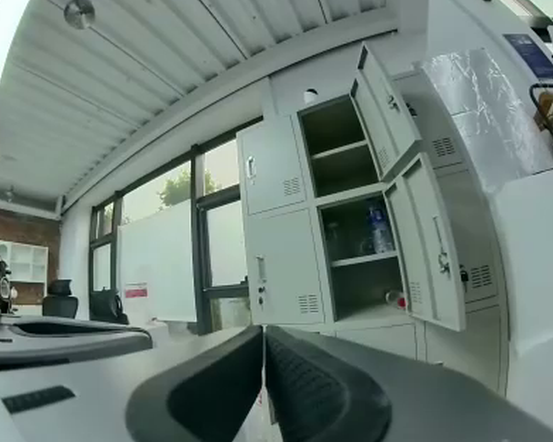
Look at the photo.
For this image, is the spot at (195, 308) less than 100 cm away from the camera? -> no
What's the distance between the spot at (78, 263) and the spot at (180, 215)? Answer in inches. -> Just about 93.2 in.
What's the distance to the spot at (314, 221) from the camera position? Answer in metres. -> It's 0.782 m away.
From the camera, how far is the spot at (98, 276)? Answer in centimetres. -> 272.7 cm, roughly.
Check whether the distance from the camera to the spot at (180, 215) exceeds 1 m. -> yes
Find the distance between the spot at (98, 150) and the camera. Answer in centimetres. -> About 222.4 cm.
